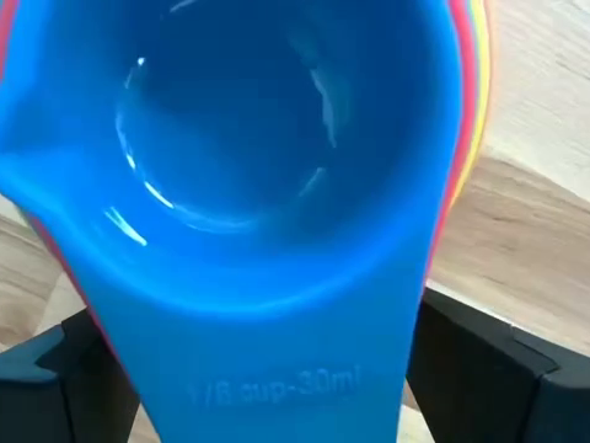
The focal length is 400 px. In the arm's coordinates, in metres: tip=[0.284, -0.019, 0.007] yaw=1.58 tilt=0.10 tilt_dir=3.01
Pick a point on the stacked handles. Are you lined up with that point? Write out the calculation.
Stacked handles: at (263, 368)
Going straight down, the gripper lands at: (278, 294)
Error right in the picture ≈ -0.007 m
Error up in the picture ≈ 0.009 m (measured in the arm's xy plane; from this camera angle, the point appears below the landing spot)
Picture right, in the arm's axes = (cos(yaw), sin(yaw)) = (cos(1.58), sin(1.58)) = (-0.009, 1.000)
Picture up, in the arm's axes = (-sin(yaw), cos(yaw)) = (-1.000, -0.009)
Move = error right · picture right + error up · picture up = -0.007 · (-0.009, 1.000) + 0.009 · (-1.000, -0.009) = (-0.009, -0.007) m
Target = tip + move = (0.284, -0.019) + (-0.009, -0.007) = (0.275, -0.026) m
Distance to move = √((-0.009)² + (-0.007)²) = 0.011 m
Lined up (within 0.02 m)? 0.011 < 0.02, so yes
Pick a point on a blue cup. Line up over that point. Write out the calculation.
Blue cup: at (228, 160)
Going straight down, the gripper lands at: (278, 294)
Error right in the picture ≈ -0.014 m
Error up in the picture ≈ 0.036 m
Picture right, in the arm's axes = (cos(yaw), sin(yaw)) = (cos(1.58), sin(1.58)) = (-0.009, 1.000)
Picture up, in the arm's axes = (-sin(yaw), cos(yaw)) = (-1.000, -0.009)
Move = error right · picture right + error up · picture up = -0.014 · (-0.009, 1.000) + 0.036 · (-1.000, -0.009) = (-0.036, -0.014) m
Target = tip + move = (0.284, -0.019) + (-0.036, -0.014) = (0.248, -0.033) m
Distance to move = √((-0.036)² + (-0.014)²) = 0.039 m
Lined up already (within 0.02 m)? 0.039 ≥ 0.02, so no
